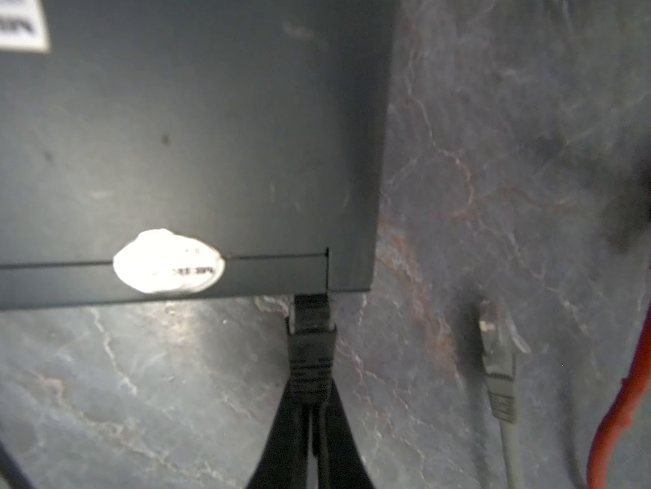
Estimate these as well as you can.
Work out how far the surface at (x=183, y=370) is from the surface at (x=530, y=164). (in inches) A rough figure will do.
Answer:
5in
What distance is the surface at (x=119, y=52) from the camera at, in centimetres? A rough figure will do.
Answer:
4cm
